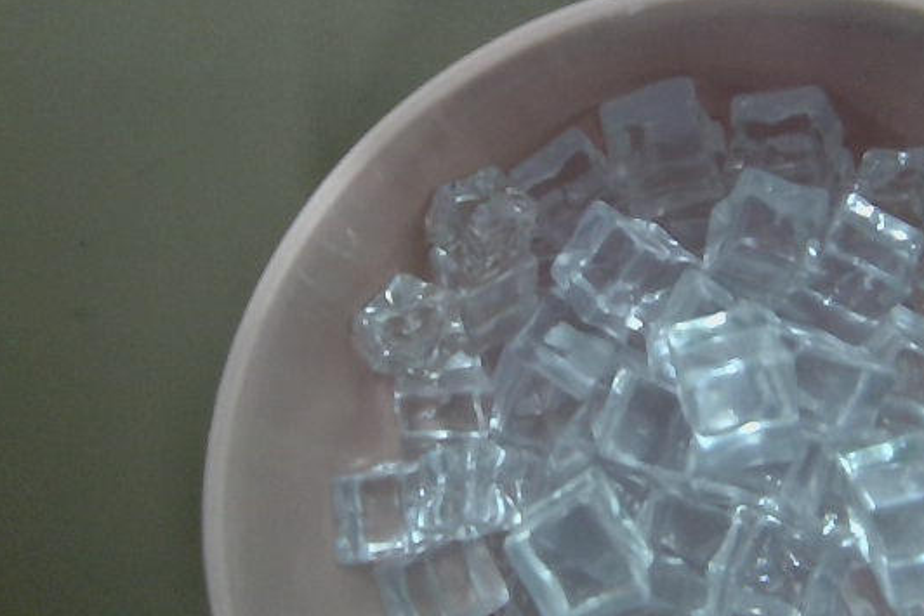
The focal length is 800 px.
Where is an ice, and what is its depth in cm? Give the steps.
Position in the image: (440, 592)
Endpoints: (386, 613), (503, 580)
Size in the image = √((503 − 386)² + (613 − 580)²) = 122 px
True size ≈ 2.9 cm
Distance = focal length × true size ÷ size in the image = 800 × 2.9 ÷ 122 = 19.0 cm
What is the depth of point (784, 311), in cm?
17.9
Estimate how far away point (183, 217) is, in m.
0.239
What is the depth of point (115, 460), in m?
0.248
